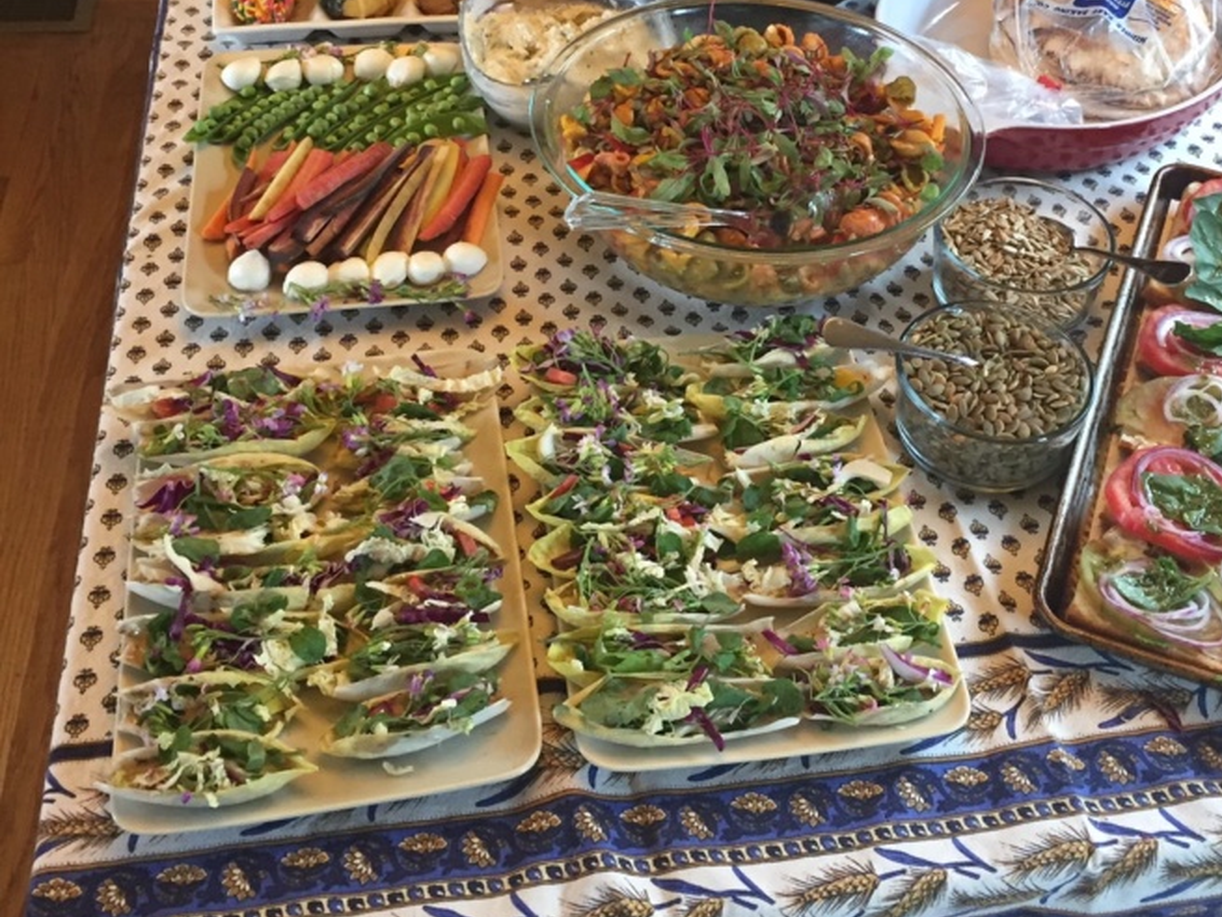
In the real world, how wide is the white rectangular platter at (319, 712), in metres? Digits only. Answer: 0.27
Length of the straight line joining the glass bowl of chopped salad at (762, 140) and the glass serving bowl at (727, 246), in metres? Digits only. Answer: 0.09
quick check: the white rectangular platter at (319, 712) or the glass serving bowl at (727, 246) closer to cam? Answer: white rectangular platter
